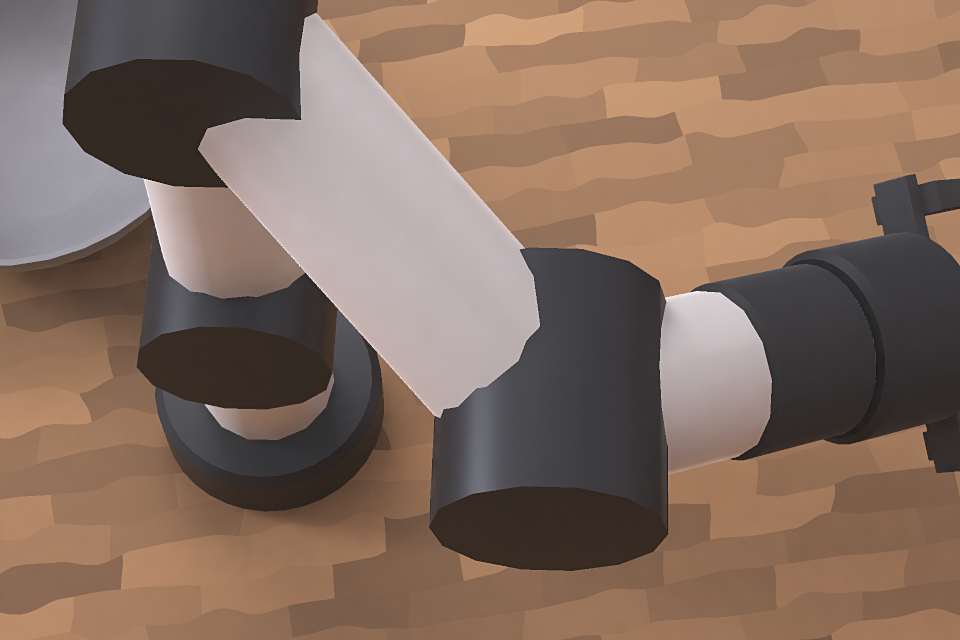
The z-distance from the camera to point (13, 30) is 1023 mm.
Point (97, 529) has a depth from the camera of 922 mm.
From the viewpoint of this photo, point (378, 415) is 922 mm away.
